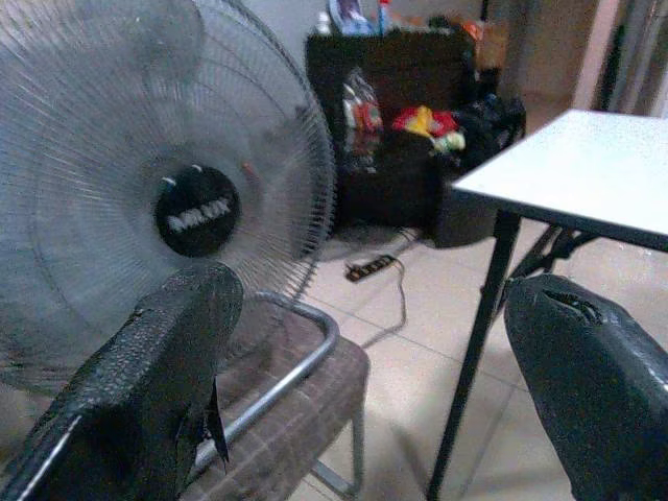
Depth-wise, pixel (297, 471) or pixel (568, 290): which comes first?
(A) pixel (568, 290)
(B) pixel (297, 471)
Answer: A
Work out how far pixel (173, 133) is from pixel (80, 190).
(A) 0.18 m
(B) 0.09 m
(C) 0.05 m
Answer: B
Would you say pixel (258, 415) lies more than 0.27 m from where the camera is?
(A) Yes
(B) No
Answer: A
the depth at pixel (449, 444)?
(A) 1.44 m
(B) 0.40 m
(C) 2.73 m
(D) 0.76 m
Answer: D
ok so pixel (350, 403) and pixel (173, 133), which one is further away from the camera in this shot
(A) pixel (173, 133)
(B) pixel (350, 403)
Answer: B
